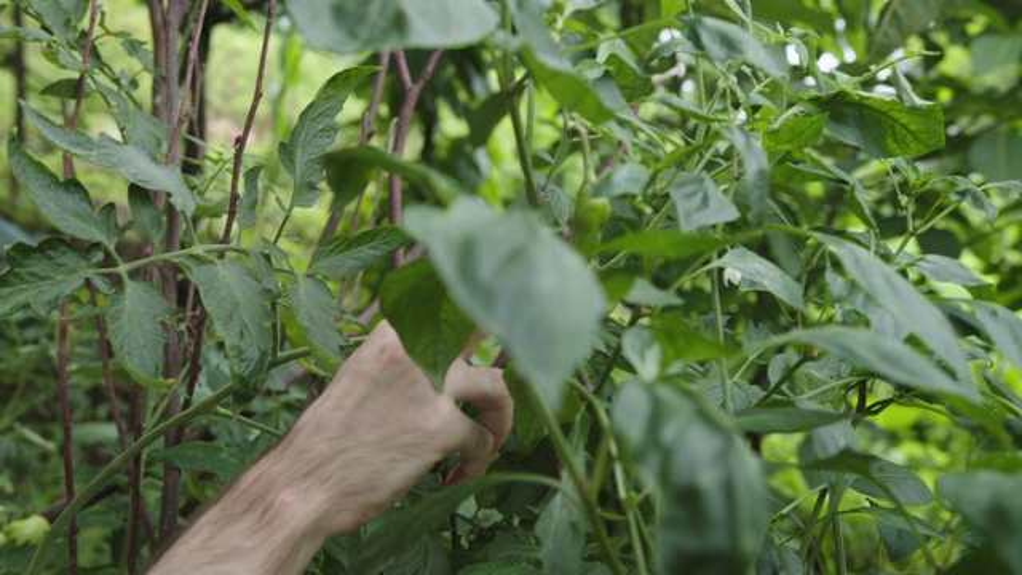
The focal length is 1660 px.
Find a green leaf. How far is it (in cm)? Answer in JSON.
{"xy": [880, 358], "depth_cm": 70.7}
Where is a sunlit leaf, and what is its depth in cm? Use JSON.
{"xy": [514, 285], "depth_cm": 60.7}
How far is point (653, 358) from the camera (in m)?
0.728
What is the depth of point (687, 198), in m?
0.779
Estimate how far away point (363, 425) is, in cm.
91.3
